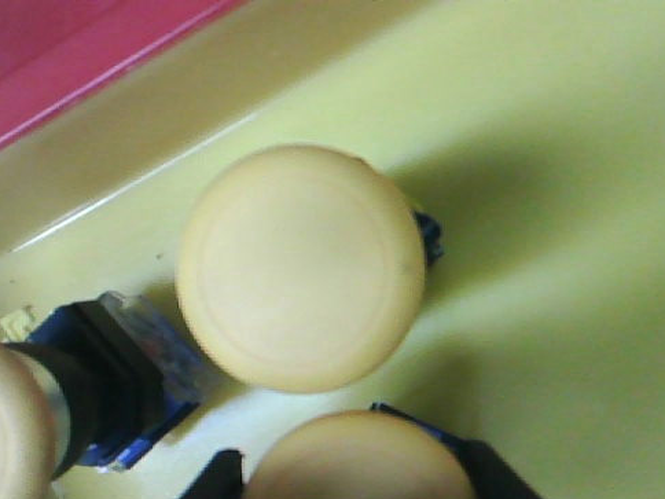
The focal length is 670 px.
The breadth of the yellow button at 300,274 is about 4cm.
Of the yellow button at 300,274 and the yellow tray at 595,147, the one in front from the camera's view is the yellow button.
